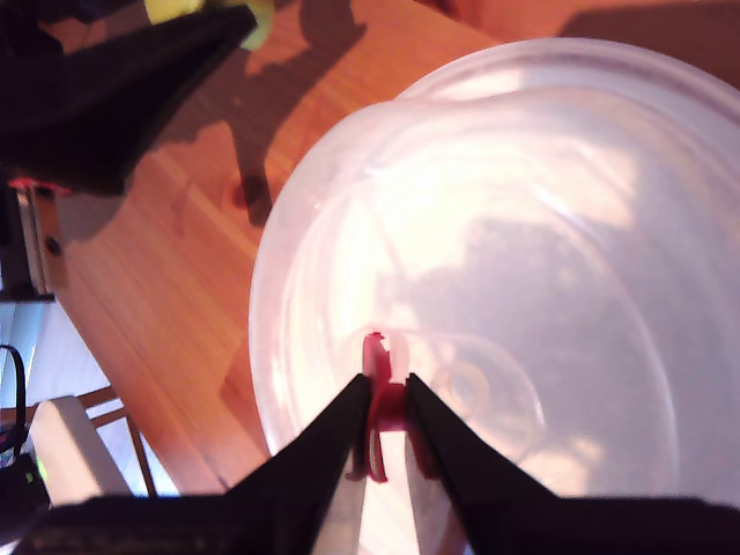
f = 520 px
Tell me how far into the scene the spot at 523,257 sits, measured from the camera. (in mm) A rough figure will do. 173
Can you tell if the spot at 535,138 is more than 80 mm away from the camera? yes
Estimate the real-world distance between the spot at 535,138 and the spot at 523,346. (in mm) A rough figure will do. 68
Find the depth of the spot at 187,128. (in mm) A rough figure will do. 313
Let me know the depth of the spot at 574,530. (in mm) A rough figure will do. 53
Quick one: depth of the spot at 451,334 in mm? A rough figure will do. 192
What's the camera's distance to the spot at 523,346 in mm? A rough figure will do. 177
